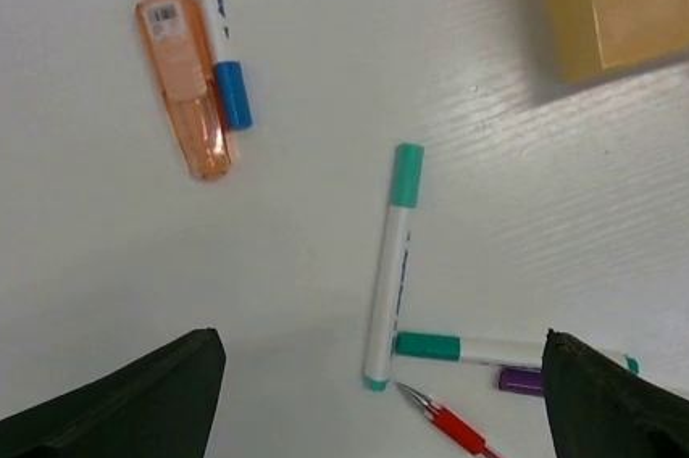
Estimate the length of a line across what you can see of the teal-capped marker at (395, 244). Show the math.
Actual size ≈ 12.2 cm
Edge pixels: (374, 389), (411, 143)
Size in the image = √((411 - 374)² + (389 - 143)²) = 249 px
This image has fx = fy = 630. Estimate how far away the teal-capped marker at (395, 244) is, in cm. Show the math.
Distance = focal length · actual size / size in the image = 630 · 12.2 / 249 = 30.9 cm
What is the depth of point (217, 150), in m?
0.296
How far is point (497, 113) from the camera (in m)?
0.306
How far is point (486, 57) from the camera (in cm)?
30.2
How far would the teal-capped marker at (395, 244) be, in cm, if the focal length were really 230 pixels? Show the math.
Distance = focal length · actual size / size in the image = 230 · 12.2 / 249 = 11.3 cm
